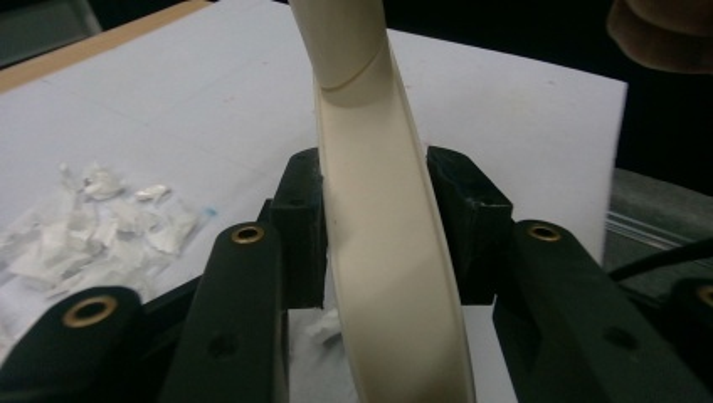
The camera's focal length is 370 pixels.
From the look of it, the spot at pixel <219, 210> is 24.0 centimeters from the camera.
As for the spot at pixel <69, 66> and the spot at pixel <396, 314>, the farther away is the spot at pixel <69, 66>.
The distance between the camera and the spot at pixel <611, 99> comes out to 34.5 centimeters.
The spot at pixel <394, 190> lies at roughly 8.7 centimeters from the camera.
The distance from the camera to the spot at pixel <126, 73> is 36.2 centimeters.
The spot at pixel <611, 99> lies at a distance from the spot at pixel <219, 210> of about 36.4 centimeters.
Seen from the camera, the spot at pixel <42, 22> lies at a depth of 137.1 centimeters.
